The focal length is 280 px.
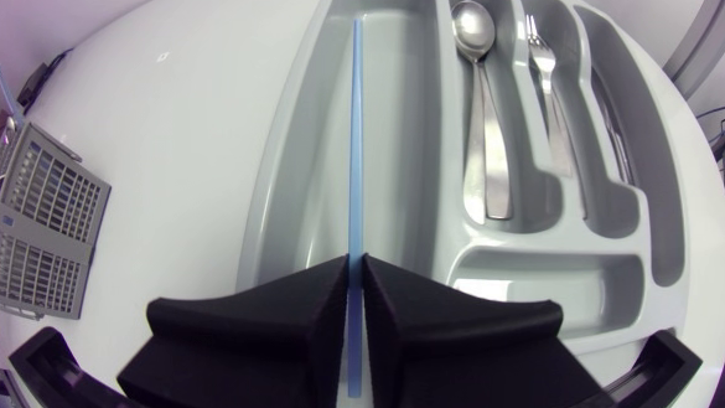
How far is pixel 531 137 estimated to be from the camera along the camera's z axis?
0.149 meters

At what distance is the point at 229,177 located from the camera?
182mm

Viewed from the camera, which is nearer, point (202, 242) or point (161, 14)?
point (202, 242)

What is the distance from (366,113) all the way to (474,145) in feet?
0.251

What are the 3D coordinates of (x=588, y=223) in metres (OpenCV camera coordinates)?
(0.155, 0.016, 0.148)

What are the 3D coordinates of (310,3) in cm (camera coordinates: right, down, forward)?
(-5.8, -22.4, 25.4)

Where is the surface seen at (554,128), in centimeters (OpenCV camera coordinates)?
(14.3, -5.4, 16.8)

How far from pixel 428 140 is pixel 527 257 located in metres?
0.084

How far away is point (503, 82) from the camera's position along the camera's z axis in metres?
0.182

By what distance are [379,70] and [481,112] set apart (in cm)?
8.5

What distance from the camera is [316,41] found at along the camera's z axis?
0.149m

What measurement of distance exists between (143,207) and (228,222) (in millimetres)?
93

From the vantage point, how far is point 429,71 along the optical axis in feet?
0.565

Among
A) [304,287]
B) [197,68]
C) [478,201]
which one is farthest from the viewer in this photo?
[197,68]

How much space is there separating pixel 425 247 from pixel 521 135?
103 millimetres

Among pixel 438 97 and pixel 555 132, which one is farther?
pixel 555 132

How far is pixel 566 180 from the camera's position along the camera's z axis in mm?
113

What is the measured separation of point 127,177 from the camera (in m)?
0.193

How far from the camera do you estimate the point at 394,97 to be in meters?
0.192

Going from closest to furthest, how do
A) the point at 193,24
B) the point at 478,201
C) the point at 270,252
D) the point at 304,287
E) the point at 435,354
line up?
the point at 435,354
the point at 304,287
the point at 270,252
the point at 478,201
the point at 193,24

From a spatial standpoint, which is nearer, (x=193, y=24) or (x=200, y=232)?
(x=200, y=232)

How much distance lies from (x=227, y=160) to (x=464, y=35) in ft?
0.694

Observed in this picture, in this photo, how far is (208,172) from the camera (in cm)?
18.5
